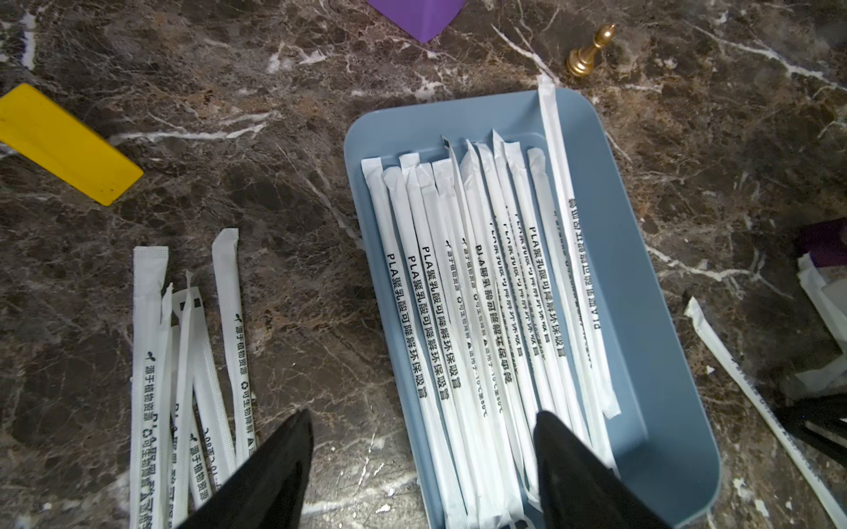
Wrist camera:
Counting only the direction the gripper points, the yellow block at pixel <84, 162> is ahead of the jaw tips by 11.3 cm.
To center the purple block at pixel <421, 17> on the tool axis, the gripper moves 0.5 cm to the right and 13.9 cm up.
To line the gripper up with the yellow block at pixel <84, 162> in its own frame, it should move 19.1 cm to the left and 5.7 cm up.
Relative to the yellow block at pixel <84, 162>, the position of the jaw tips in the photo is lower.
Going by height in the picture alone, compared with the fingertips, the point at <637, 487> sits lower.
